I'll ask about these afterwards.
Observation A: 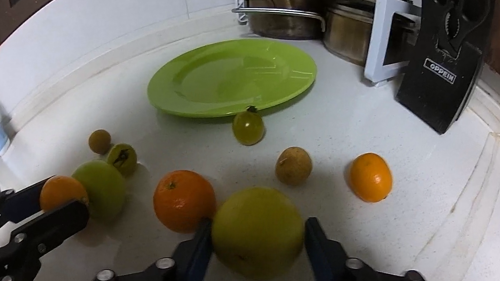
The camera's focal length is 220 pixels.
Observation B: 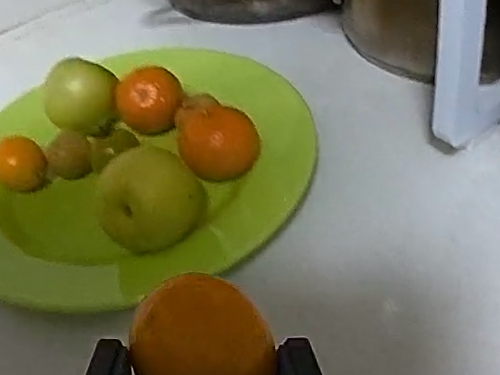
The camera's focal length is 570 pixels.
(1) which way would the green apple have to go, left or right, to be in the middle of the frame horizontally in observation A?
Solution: Right.
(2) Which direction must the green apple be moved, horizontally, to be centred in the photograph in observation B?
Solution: Right.
